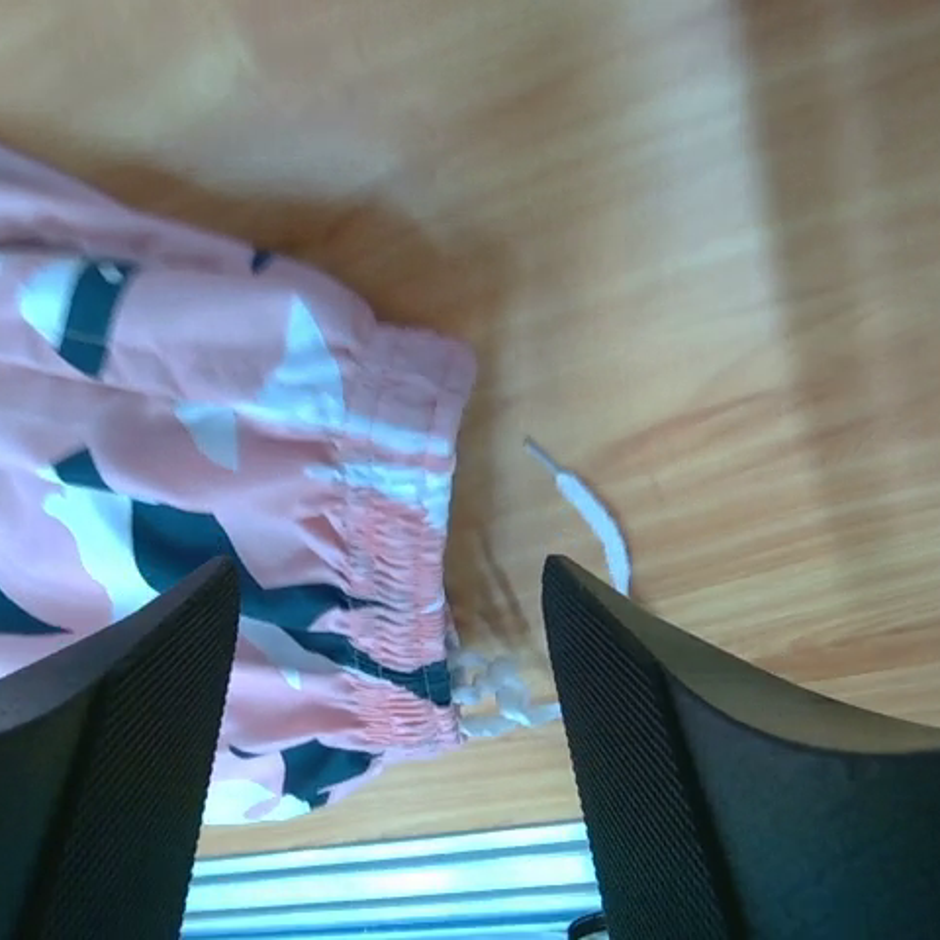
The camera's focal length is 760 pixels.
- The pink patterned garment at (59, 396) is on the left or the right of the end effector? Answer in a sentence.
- Relative to my fingers, the pink patterned garment at (59, 396) is on my left.
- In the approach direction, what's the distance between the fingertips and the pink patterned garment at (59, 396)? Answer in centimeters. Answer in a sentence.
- Along the tool axis, the pink patterned garment at (59, 396) sits beyond the tool tip by 4.8 cm.
